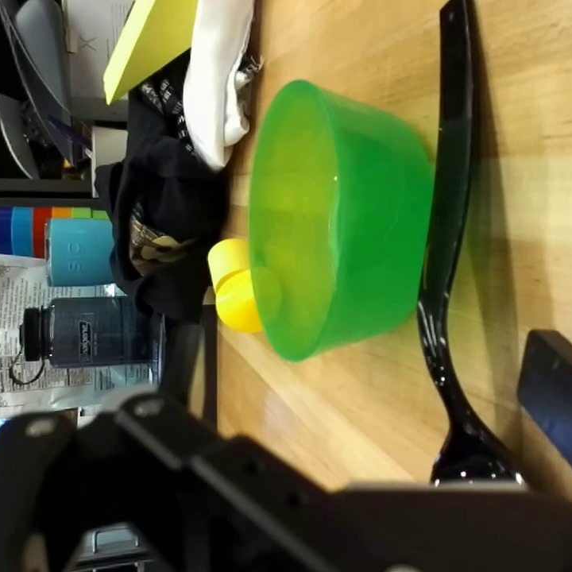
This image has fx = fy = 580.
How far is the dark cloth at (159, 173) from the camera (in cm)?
56.3
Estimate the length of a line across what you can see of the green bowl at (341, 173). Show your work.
Real size ≈ 9.7 cm
Opposite edges: (317, 352), (354, 102)
Apparent size = √((354 - 317)² + (352 - 102)²) = 253 px
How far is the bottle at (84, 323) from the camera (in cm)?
71.6
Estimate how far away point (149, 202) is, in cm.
54.4
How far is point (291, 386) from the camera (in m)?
0.41
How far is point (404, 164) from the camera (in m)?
0.21
